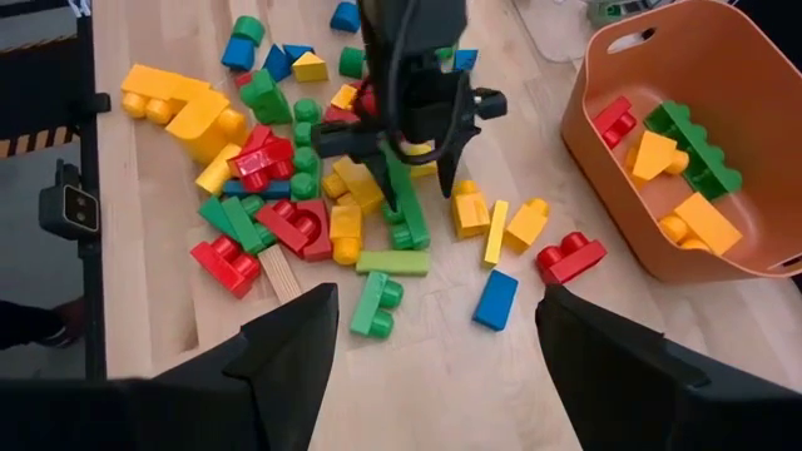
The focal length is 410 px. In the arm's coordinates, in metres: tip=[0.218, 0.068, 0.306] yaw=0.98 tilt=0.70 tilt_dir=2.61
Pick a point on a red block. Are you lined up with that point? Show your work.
Red block: at (567, 261)
Going straight down, the gripper lands at: (430, 352)
Error right in the image ≈ 0.141 m
Error up in the image ≈ 0.088 m
Image right, in the arm's axes = (cos(yaw), sin(yaw)) = (cos(0.98), sin(0.98)) = (0.557, 0.830)
Image up, in the arm's axes = (-sin(yaw), cos(yaw)) = (-0.830, 0.557)
Move = error right × image right + error up × image up = 0.141 × (0.557, 0.830) + 0.088 × (-0.830, 0.557) = (0.005, 0.166) m
Target = tip + move = (0.218, 0.068) + (0.005, 0.166) = (0.223, 0.234) m
Length of the move = √(0.005² + 0.166²) = 0.166 m
Lined up (within 0.02 m)? 0.166 ≥ 0.02, so no
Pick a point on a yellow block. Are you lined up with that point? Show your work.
Yellow block: at (503, 206)
Going straight down, the gripper lands at: (430, 352)
Error right in the image ≈ 0.081 m
Error up in the image ≈ 0.152 m
Image right, in the arm's axes = (cos(yaw), sin(yaw)) = (cos(0.98), sin(0.98)) = (0.557, 0.830)
Image up, in the arm's axes = (-sin(yaw), cos(yaw)) = (-0.830, 0.557)
Move = error right × image right + error up × image up = 0.081 × (0.557, 0.830) + 0.152 × (-0.830, 0.557) = (-0.081, 0.152) m
Target = tip + move = (0.218, 0.068) + (-0.081, 0.152) = (0.137, 0.220) m
Length of the move = √((-0.081)² + 0.152²) = 0.172 m
Lined up (within 0.02 m)? 0.172 ≥ 0.02, so no
